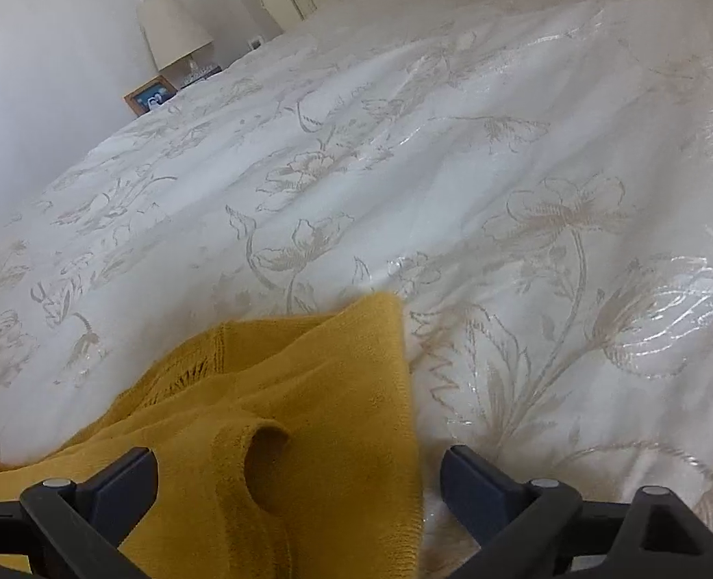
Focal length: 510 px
**Question:** At what distance from the camera does the point at (203, 509) appear? A rough figure will do.
**Answer:** 0.12 m

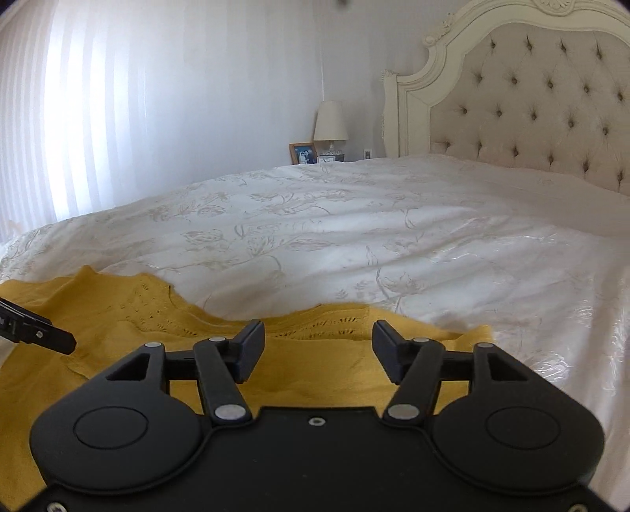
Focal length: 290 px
**Question:** At what distance from the camera does the point at (374, 162) appear? A rough figure will do.
**Answer:** 1.00 m

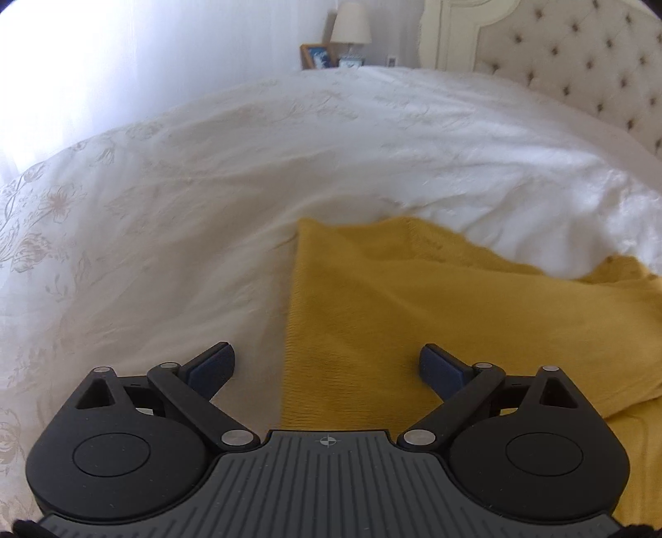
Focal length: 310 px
**Question:** At what distance from the camera does the point at (403, 248) appear? A rough figure will do.
**Answer:** 0.20 m

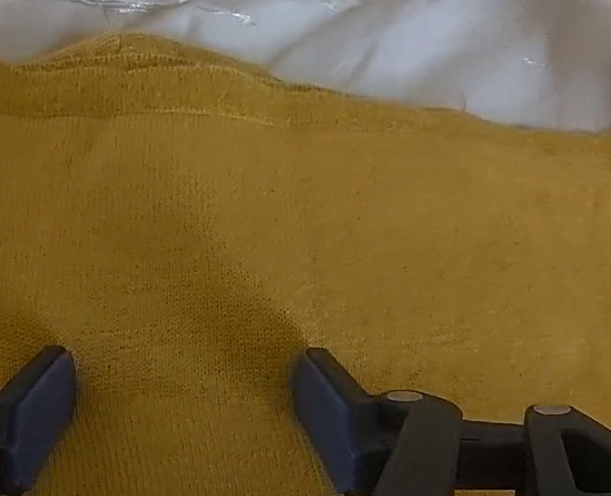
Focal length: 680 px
**Question:** At what distance from the camera does the point at (14, 122) appear? A rough figure will do.
**Answer:** 0.17 m

